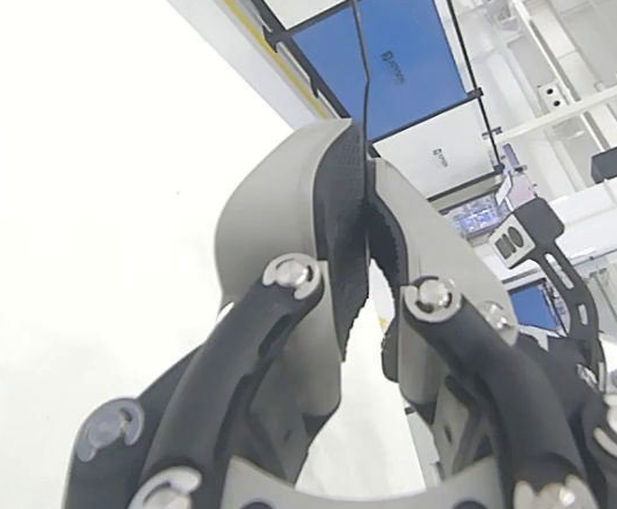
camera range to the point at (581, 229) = 350.3 cm
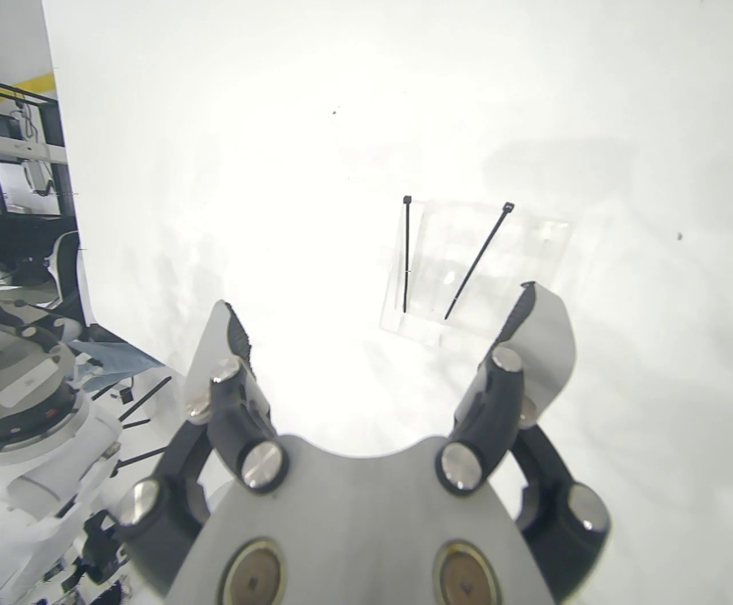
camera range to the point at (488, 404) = 6.7 cm
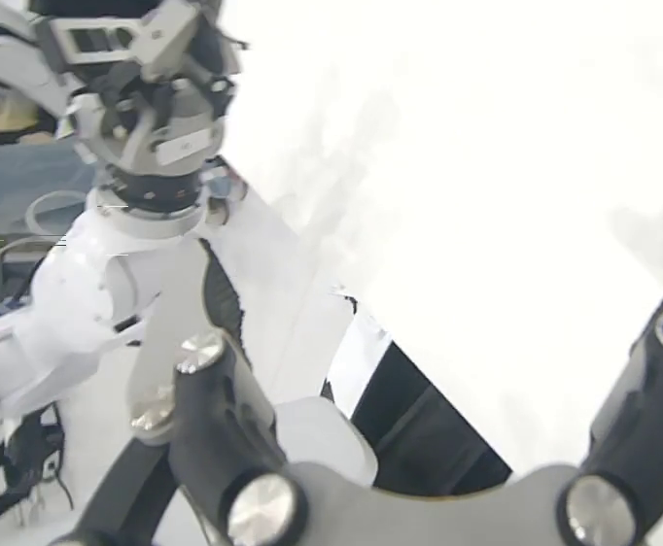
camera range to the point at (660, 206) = 21.5 cm
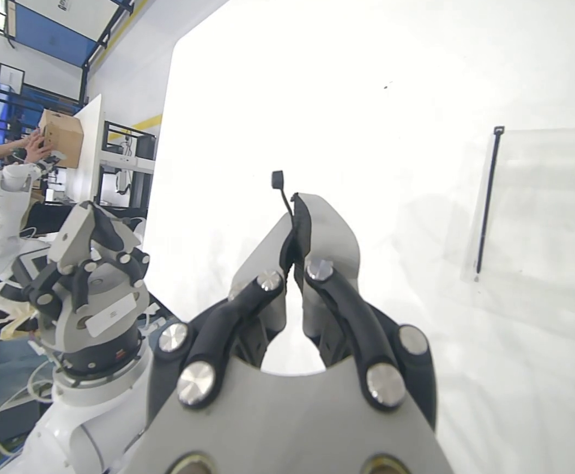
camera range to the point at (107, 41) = 336.7 cm
